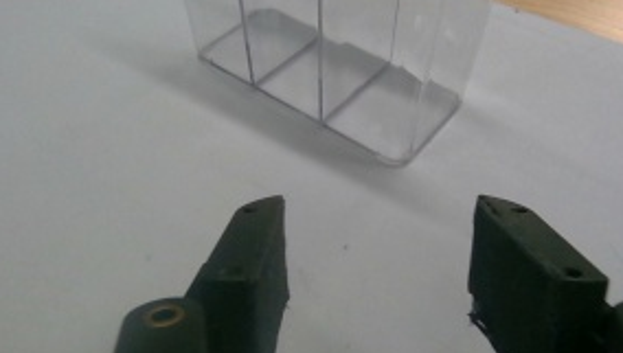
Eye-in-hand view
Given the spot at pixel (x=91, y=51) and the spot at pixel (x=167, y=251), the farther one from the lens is the spot at pixel (x=91, y=51).
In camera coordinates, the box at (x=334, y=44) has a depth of 18.9 centimetres.
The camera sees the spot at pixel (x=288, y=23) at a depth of 19.9 centimetres.
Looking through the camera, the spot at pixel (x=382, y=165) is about 20.5 centimetres away.
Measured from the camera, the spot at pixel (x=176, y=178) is 20.2 centimetres away.
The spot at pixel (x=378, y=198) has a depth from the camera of 19.3 centimetres.
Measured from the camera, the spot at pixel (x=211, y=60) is 25.2 centimetres away.
